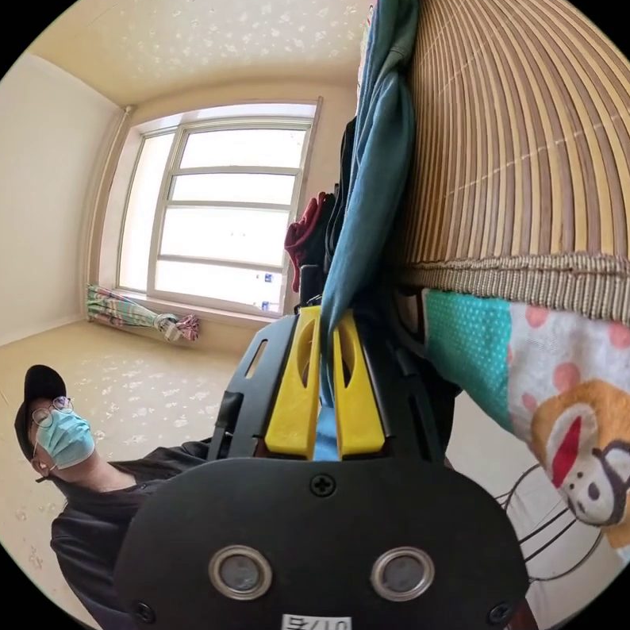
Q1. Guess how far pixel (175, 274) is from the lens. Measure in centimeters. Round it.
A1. Estimated at 190 centimeters.

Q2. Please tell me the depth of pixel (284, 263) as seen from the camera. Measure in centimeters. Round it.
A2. 174 centimeters or so.

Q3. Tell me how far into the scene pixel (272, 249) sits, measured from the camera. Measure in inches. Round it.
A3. That's 70 inches.

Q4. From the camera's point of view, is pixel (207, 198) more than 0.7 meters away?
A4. Yes.

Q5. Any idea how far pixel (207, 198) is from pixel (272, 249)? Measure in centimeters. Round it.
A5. 84 centimeters or so.

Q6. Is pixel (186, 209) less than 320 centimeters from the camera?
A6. Yes.

